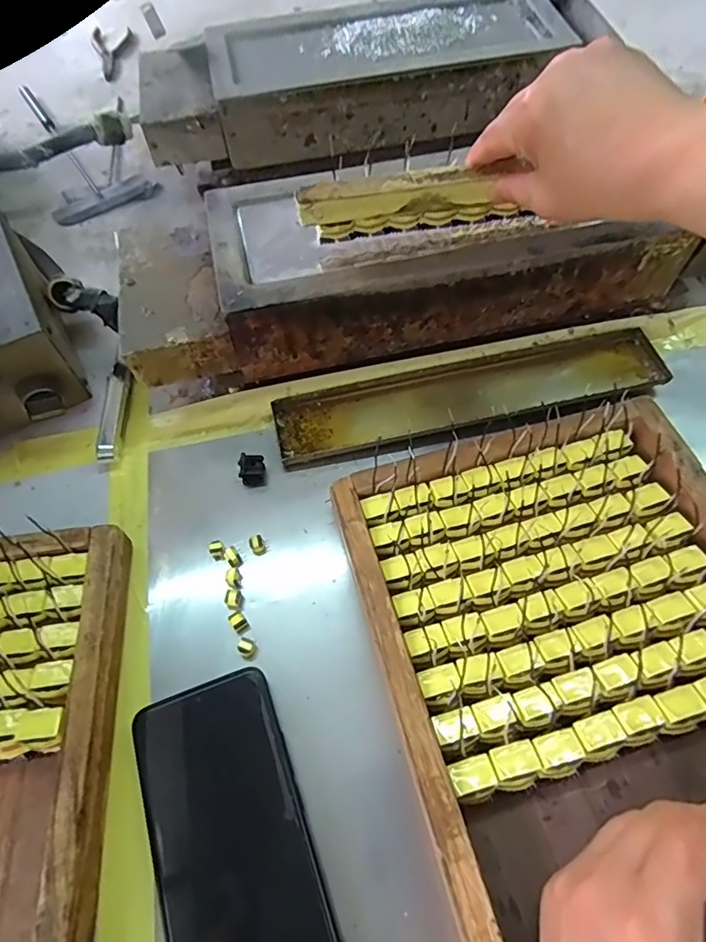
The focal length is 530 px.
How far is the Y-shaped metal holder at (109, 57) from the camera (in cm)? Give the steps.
Edge pixels: (108, 34), (108, 82)
Real span ≈ 6.2 cm
Span in the image = 82 - 34 = 48 px
Distance = focal length * real span / span in the image = 530 * 6.2 / 48 = 68.5 cm
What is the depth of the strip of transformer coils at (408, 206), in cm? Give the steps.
Edge pixels: (295, 198), (522, 166)
Real span ≈ 14.3 cm
Span in the image = sqrt((522 - 295)^2 + (198 - 166)^2) = 229 px
Distance = focal length * real span / span in the image = 530 * 14.3 / 229 = 33.1 cm
